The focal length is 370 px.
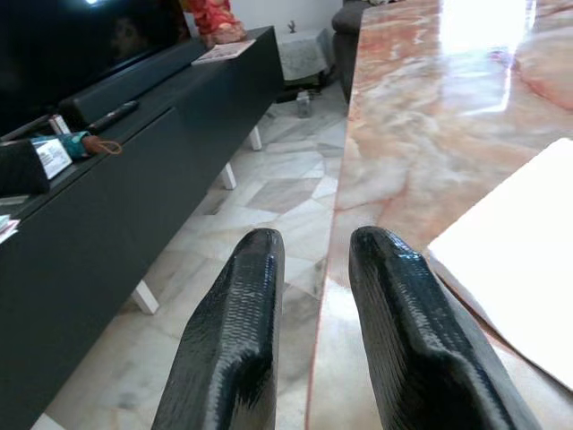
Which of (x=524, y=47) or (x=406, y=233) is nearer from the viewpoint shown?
(x=406, y=233)

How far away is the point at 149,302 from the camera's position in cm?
111.2

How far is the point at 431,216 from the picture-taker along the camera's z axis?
20.2 cm

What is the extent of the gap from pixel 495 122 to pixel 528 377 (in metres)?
0.207

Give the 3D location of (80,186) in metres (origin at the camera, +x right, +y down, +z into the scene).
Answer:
(-0.446, -0.052, 0.772)

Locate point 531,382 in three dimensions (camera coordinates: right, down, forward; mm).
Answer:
(83, 58, 123)

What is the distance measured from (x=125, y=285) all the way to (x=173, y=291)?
331 millimetres

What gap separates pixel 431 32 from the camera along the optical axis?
517 mm

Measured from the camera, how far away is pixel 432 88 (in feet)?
1.151

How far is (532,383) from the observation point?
12.2cm

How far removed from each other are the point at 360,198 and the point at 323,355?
0.112m

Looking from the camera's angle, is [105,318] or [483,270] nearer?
[483,270]

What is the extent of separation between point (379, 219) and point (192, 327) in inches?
6.37

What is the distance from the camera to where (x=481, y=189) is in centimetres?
21.2

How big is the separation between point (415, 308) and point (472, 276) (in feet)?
0.344

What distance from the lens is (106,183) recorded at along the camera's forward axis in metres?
0.834

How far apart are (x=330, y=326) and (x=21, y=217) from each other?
2.370 ft

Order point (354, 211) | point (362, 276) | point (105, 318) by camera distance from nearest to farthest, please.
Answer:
point (362, 276)
point (354, 211)
point (105, 318)

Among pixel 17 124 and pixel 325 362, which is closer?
pixel 325 362

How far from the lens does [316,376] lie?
13.9 cm

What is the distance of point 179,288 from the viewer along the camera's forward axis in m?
1.210

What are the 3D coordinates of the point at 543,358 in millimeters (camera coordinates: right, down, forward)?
(88, 51, 124)

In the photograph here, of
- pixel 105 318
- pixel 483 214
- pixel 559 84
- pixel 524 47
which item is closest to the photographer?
pixel 483 214
